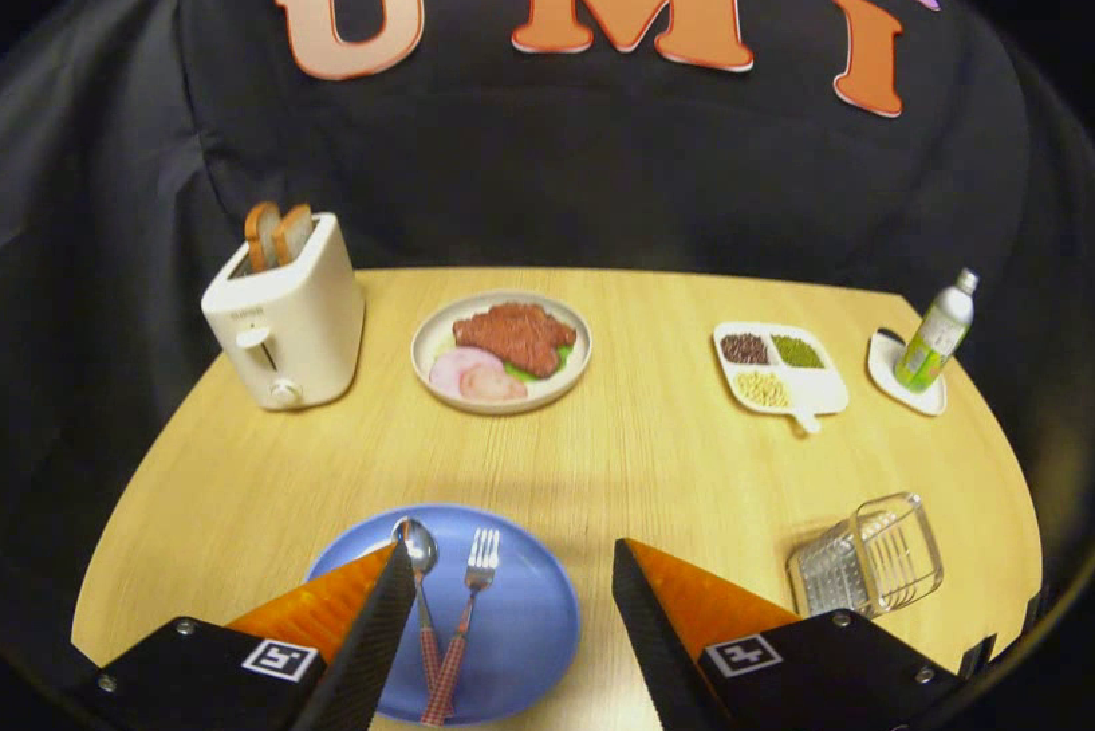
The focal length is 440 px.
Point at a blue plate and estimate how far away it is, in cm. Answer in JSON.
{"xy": [523, 636], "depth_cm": 25.5}
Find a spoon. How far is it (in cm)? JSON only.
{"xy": [416, 535], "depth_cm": 31.7}
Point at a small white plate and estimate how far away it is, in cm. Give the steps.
Position in the image: (433, 341)
Edges: (410, 353), (590, 353)
Size in pixels = 590 − 410 = 180 px
True size ≈ 21.1 cm
Distance = focal length × true size ÷ size in pixels = 440 × 21.1 ÷ 180 = 51.6 cm
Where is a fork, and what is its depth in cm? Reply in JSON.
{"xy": [481, 558], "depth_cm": 31.1}
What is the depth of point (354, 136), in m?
0.586
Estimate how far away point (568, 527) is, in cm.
34.0
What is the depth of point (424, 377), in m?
0.463
